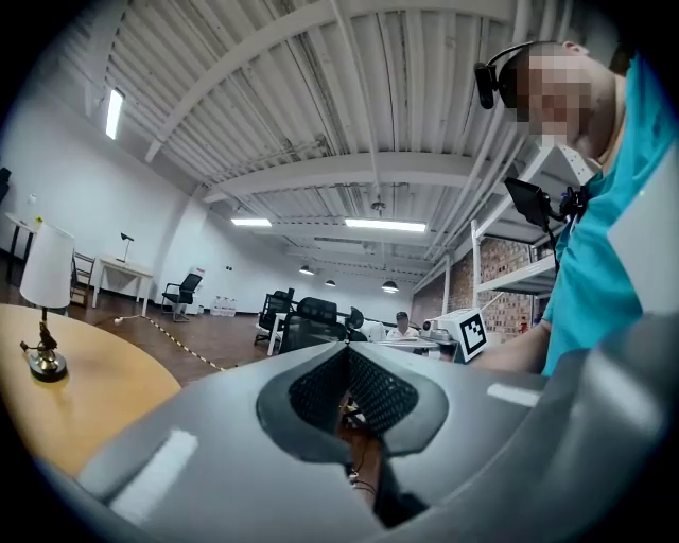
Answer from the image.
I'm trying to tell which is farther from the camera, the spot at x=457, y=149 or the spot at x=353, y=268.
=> The spot at x=353, y=268
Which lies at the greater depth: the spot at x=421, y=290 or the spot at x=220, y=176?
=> The spot at x=421, y=290
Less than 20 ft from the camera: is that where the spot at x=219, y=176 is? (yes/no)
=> Yes
